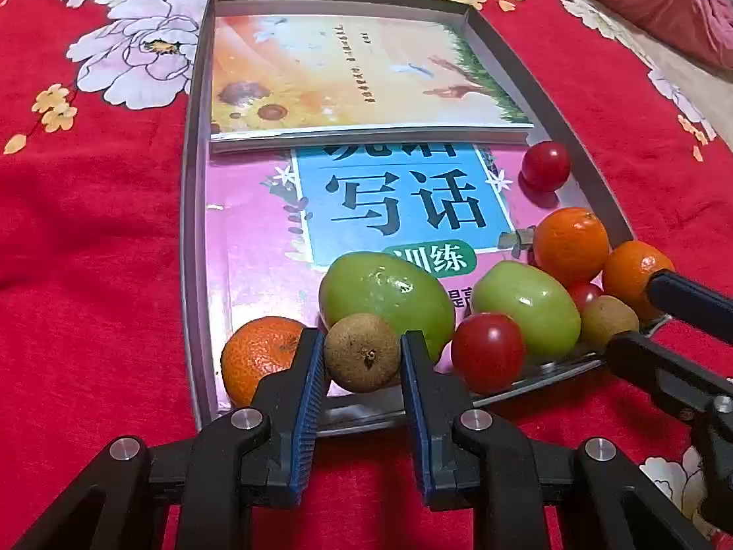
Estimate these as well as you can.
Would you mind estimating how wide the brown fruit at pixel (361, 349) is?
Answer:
I'd say 0.8 inches.
